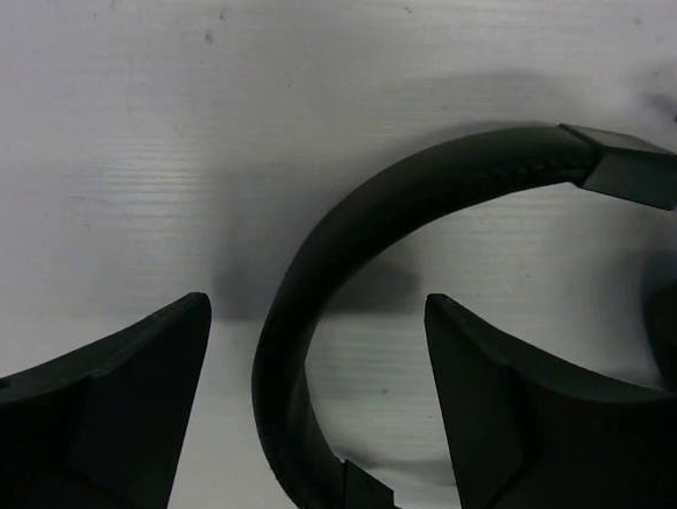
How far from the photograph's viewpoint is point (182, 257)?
0.516 feet

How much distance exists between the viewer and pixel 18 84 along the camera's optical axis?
0.13m

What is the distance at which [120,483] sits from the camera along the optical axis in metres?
0.09

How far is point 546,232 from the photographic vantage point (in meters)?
0.16

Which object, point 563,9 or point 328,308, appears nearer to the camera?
point 563,9

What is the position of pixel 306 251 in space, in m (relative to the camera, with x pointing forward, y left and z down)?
(0.135, 0.010, -0.001)

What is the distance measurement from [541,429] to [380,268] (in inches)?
3.81

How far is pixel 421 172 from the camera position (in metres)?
0.12

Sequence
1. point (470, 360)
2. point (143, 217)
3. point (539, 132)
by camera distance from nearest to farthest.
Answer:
point (470, 360), point (539, 132), point (143, 217)

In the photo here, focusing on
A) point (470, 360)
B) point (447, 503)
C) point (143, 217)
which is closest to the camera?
point (470, 360)

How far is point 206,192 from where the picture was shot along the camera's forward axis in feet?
0.48

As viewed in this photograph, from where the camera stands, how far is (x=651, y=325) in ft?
0.56

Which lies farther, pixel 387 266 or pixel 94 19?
pixel 387 266

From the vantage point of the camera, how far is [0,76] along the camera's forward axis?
5.11 inches

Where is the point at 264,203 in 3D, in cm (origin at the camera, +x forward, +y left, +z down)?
(14.9, 2.4, -1.7)

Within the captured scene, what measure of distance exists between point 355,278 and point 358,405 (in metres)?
0.06

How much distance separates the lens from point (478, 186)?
0.370 ft

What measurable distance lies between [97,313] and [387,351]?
11.0cm

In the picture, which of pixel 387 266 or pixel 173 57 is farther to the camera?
pixel 387 266

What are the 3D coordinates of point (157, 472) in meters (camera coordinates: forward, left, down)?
(0.107, 0.043, 0.052)

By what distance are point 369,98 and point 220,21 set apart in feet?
0.15

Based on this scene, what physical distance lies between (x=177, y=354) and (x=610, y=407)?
103mm

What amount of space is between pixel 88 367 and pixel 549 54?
14.3cm
